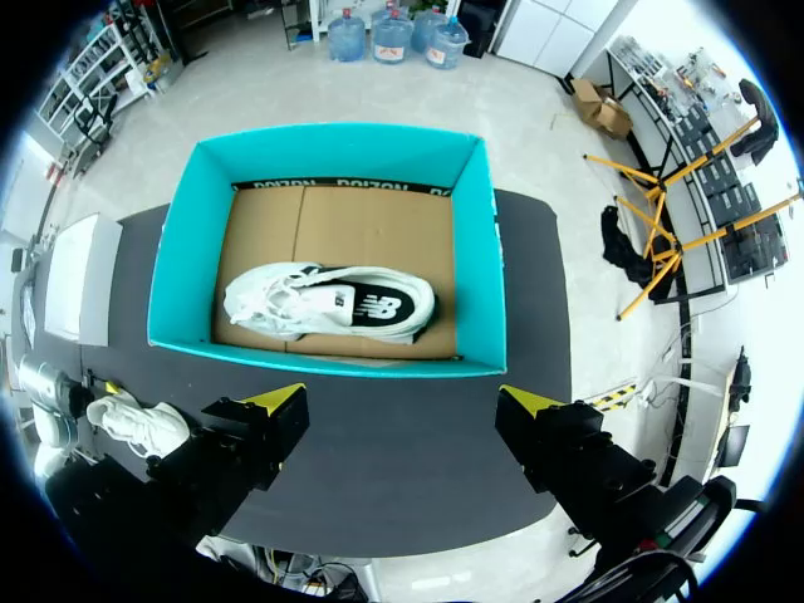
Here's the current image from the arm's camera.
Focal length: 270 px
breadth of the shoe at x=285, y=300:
7.6 cm
